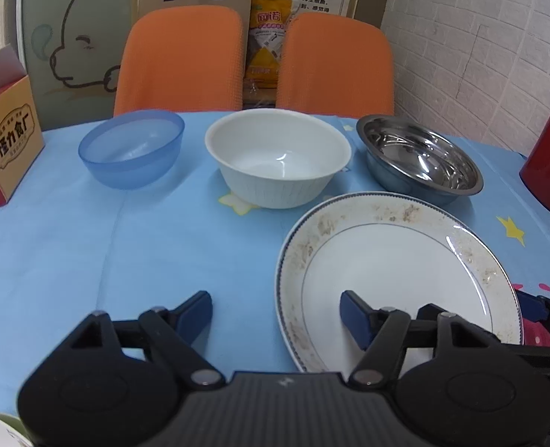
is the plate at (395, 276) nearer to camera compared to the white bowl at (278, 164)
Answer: yes
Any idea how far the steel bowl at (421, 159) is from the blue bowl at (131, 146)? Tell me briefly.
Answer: Somewhere around 30.8 cm.
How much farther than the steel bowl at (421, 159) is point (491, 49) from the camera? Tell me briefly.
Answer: About 16.9 cm.
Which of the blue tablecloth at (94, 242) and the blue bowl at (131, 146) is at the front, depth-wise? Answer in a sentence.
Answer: The blue tablecloth is in front.
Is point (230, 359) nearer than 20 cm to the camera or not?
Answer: yes
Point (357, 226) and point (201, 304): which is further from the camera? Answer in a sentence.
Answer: Point (357, 226) lies farther out.
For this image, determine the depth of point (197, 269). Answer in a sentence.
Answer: It's roughly 17.3 cm from the lens.
